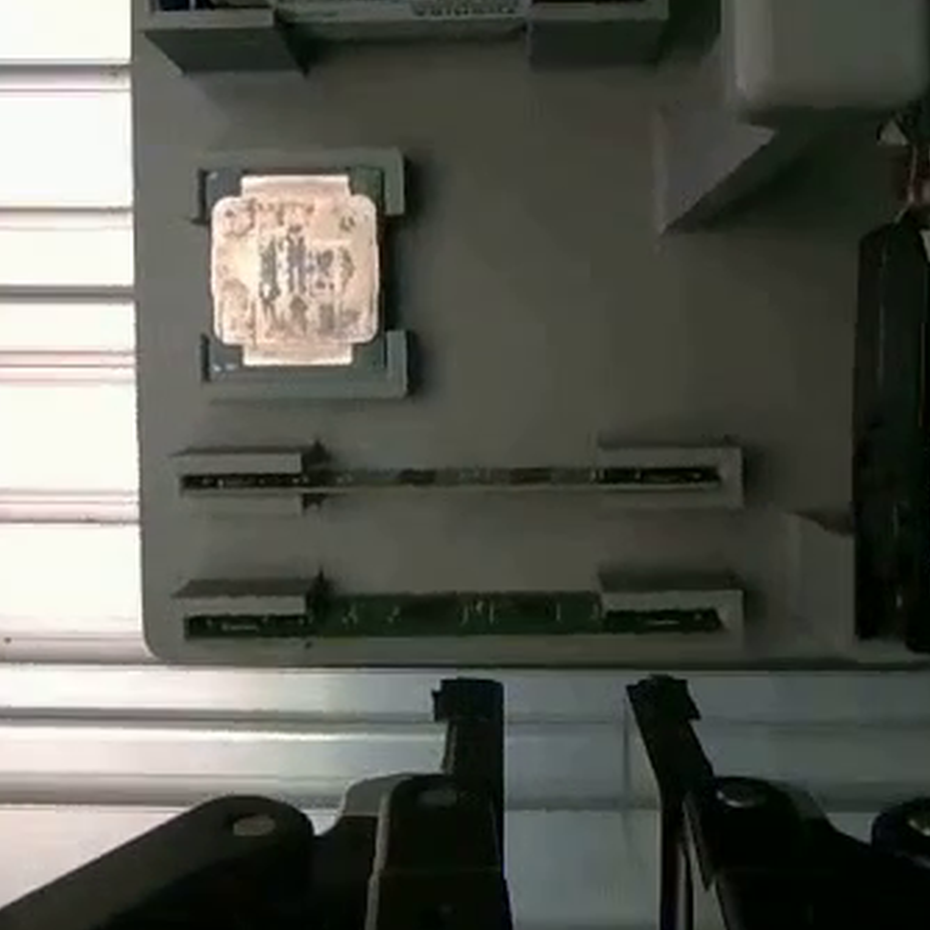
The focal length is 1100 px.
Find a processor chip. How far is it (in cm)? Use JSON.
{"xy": [293, 243], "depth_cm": 28.1}
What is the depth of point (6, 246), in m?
0.30
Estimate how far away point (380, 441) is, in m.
0.29
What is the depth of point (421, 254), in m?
0.29
